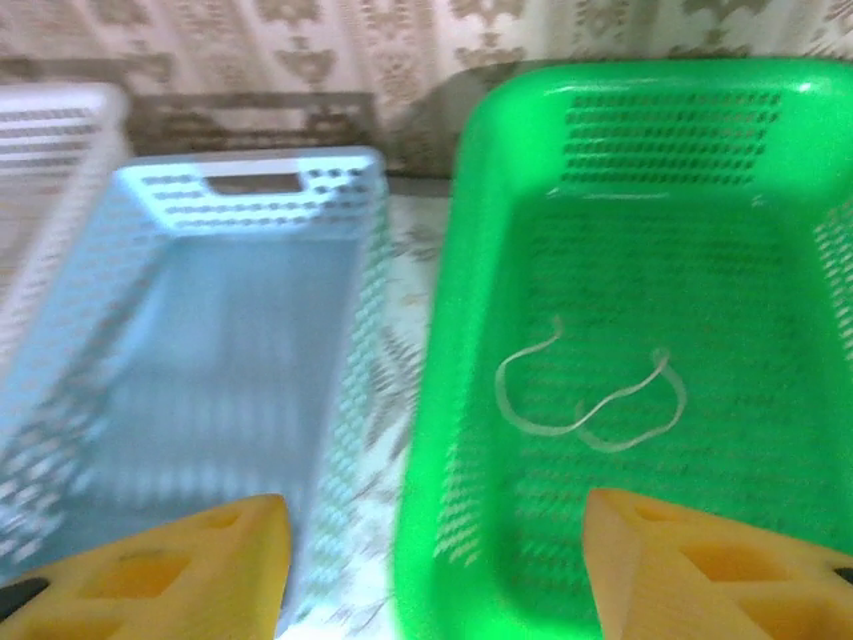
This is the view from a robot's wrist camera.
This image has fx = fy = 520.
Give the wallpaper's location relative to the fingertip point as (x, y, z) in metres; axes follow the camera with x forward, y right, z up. 0.329, -0.171, 0.237
